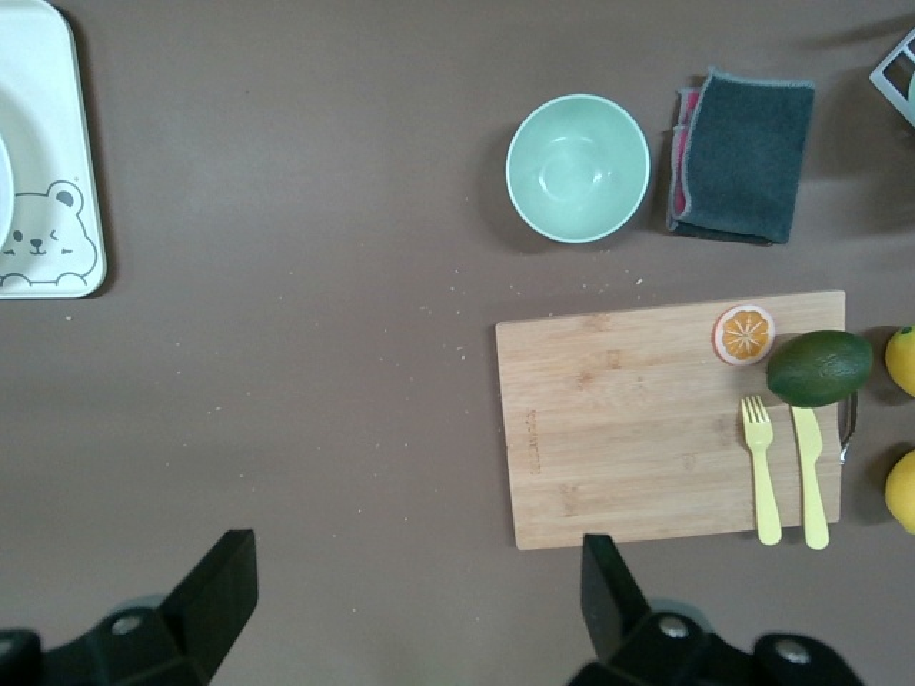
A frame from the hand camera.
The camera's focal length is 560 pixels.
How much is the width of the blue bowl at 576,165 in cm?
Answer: 11.9
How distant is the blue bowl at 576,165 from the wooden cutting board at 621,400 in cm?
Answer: 22.6
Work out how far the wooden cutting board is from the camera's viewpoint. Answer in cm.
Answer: 53.8
